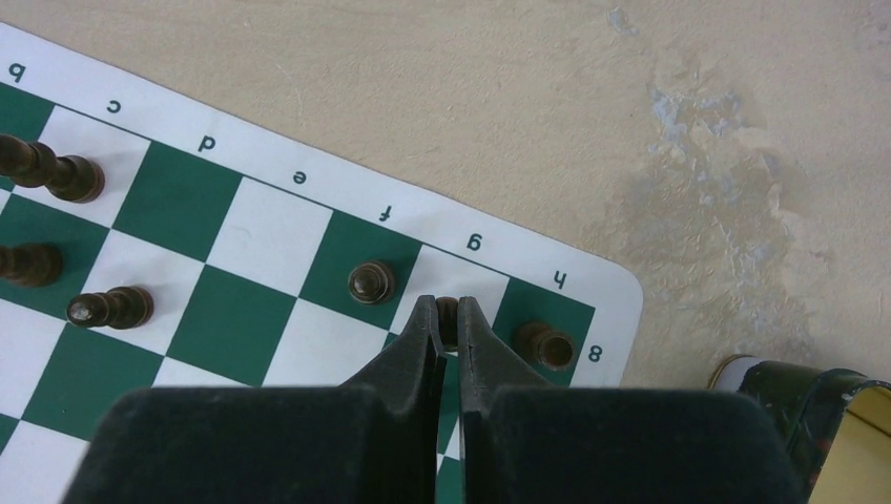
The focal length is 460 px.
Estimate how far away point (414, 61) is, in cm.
18.7
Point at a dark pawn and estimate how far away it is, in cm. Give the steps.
Pixel: (119, 309)
Edge pixels: (110, 291), (110, 326)
Size in pixels = 326 - 291 = 35 px
Real size ≈ 1.2 cm
Distance from the camera = focal length × real size / size in pixels = 460 × 1.2 / 35 = 15.8 cm
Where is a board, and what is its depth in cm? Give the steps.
Pixel: (236, 219)
Edge pixels: (64, 263), (612, 263)
Size in pixels = 612 - 64 = 548 px
Real size ≈ 21.0 cm
Distance from the camera = focal length × real size / size in pixels = 460 × 21.0 / 548 = 17.6 cm
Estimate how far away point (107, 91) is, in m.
0.173
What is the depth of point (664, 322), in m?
0.189
